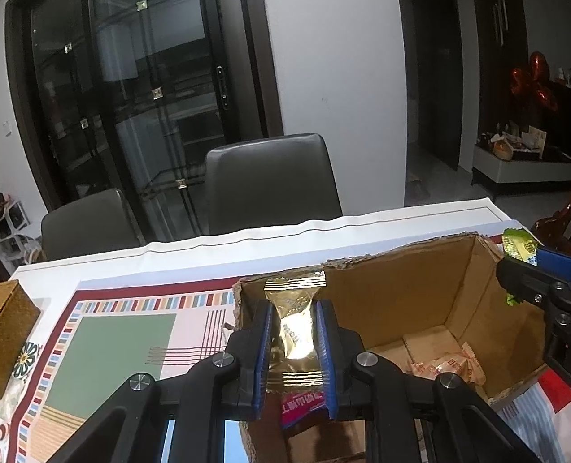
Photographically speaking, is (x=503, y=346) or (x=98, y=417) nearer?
(x=98, y=417)

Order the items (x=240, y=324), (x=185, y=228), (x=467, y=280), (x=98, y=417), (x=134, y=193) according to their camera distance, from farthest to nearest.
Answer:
(x=185, y=228)
(x=134, y=193)
(x=467, y=280)
(x=240, y=324)
(x=98, y=417)

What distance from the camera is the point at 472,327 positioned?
0.237 metres

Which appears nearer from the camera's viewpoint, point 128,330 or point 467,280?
point 467,280

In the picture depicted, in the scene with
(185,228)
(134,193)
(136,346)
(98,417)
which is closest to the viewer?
(98,417)

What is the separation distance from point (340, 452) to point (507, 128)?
2.667 metres

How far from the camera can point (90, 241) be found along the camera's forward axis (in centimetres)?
63.7

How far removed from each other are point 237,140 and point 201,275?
0.959 meters

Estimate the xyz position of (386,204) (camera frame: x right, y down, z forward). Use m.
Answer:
(0.533, -0.142, 1.382)

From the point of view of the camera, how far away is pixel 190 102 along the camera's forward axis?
3.844 feet

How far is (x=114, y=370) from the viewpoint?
30.3cm

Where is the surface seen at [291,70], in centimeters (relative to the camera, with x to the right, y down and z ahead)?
(2.2, -67.4, 101.4)

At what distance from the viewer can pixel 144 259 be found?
528mm

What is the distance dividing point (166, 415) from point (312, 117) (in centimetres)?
121.3

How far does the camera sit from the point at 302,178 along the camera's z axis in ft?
2.541

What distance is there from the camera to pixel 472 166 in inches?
81.05

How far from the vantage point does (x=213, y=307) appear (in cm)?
39.5

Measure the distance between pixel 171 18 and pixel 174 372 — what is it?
4.543 feet

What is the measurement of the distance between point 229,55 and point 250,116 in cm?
32.0

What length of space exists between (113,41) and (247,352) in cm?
157.5

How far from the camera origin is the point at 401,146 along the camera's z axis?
3.960ft

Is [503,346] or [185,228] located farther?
[185,228]

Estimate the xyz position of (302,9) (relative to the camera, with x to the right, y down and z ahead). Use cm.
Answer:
(6.4, -91.4, 86.1)
